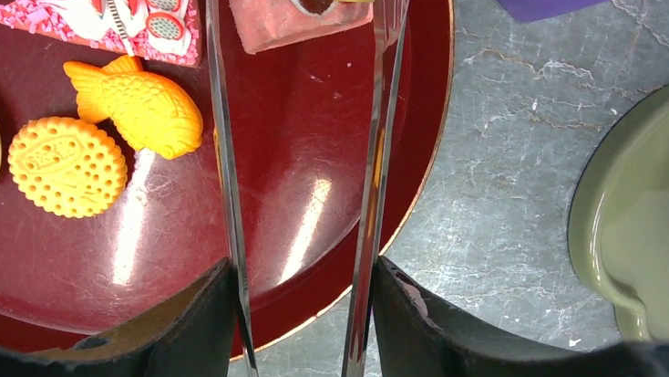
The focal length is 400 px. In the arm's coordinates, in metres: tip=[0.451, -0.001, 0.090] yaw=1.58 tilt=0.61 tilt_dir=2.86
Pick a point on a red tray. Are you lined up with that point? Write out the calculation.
Red tray: at (36, 277)
Where the gripper would land if lowered vertically: (277, 211)
Error right in the picture ≈ -0.127 m
Error up in the picture ≈ -0.028 m
Picture right, in the arm's axes = (cos(yaw), sin(yaw)) = (cos(1.58), sin(1.58)) = (-0.009, 1.000)
Picture up, in the arm's axes = (-sin(yaw), cos(yaw)) = (-1.000, -0.009)
Move = error right × picture right + error up × picture up = -0.127 × (-0.009, 1.000) + (-0.028) × (-1.000, -0.009) = (0.029, -0.127) m
Target = tip + move = (0.451, -0.001) + (0.029, -0.127) = (0.480, -0.128) m
Length of the move = √(0.029² + (-0.127)²) = 0.130 m
Lined up (within 0.02 m)? 0.130 ≥ 0.02, so no
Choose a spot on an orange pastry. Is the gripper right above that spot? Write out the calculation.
Orange pastry: at (65, 159)
Where the gripper would land if lowered vertically: (277, 211)
Error right in the picture ≈ -0.096 m
Error up in the picture ≈ 0.036 m
Picture right, in the arm's axes = (cos(yaw), sin(yaw)) = (cos(1.58), sin(1.58)) = (-0.009, 1.000)
Picture up, in the arm's axes = (-sin(yaw), cos(yaw)) = (-1.000, -0.009)
Move = error right × picture right + error up × picture up = -0.096 × (-0.009, 1.000) + 0.036 × (-1.000, -0.009) = (-0.035, -0.096) m
Target = tip + move = (0.451, -0.001) + (-0.035, -0.096) = (0.416, -0.097) m
Length of the move = √((-0.035)² + (-0.096)²) = 0.102 m
Lined up (within 0.02 m)? 0.102 ≥ 0.02, so no
